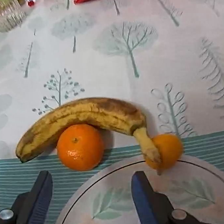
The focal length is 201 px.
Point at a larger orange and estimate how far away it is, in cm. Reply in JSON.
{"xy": [80, 146], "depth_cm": 17.7}
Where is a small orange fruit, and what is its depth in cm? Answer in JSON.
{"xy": [168, 150], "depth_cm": 15.9}
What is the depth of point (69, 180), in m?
0.199
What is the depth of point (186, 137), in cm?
18.6
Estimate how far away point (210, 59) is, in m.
0.220
